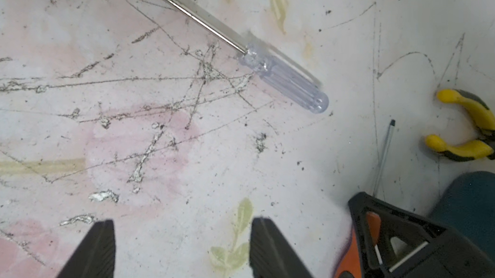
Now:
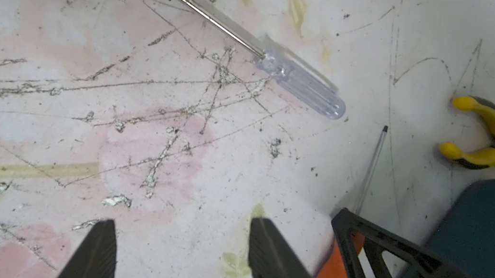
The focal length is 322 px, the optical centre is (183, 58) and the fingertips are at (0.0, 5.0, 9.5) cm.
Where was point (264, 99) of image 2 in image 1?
[248, 94]
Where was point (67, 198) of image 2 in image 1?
[55, 193]
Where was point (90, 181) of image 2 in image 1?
[77, 177]
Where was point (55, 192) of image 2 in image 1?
[42, 188]
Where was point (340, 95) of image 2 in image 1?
[323, 89]
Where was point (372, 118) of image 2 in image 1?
[356, 111]
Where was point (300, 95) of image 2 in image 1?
[283, 90]
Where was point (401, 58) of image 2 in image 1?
[384, 52]
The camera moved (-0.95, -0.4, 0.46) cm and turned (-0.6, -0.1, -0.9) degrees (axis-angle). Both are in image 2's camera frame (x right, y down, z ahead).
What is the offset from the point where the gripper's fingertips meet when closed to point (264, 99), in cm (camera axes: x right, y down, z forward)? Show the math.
Same point in image 1: (248, 94)
Lens distortion: small
With the camera's turn undone = (248, 94) rotated by (0.6, 0.1, 0.9) degrees = (248, 92)
Parallax in x = 248 − 264 = -16 px
Pixels from centre = 248 − 183 = 65 px
Depth = (focal length × move right − pixels from centre × move ahead) ÷ parallax = (322 × (-0.95) − 65 × 0.46) ÷ (-16) = (-305.9 − 29.9) ÷ (-16) = -335.8 ÷ (-16) = 21.0 cm
Right of the camera ≈ 5.3 cm
Down from the camera ≈ 2.5 cm
Offset = (right, down, depth) − fingertips = (5.3, 2.5, 21.0) − (0.0, 5.0, 9.5) = (5.3, -2.5, 11.5) cm
Between the fingers? no
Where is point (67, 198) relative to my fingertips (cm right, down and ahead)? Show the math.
Same point in image 1: (55, 193)
Lens distortion: small
With the camera's turn undone = (55, 193) rotated by (0.6, 0.1, 0.9) degrees = (54, 187)
Parallax in x = 54 − 67 = -13 px
Pixels from centre = 54 − 183 = -129 px
Depth = (focal length × move right − pixels from centre × move ahead) ÷ parallax = (322 × (-0.95) − (-129) × 0.46) ÷ (-13) = (-305.9 − (-59.34)) ÷ (-13) = -246.56 ÷ (-13) = 19.0 cm
Right of the camera ≈ -6.9 cm
Down from the camera ≈ 7.7 cm
Offset = (right, down, depth) − fingertips = (-6.9, 7.7, 19.0) − (0.0, 5.0, 9.5) = (-6.9, 2.7, 9.5) cm
Between the fingers? no
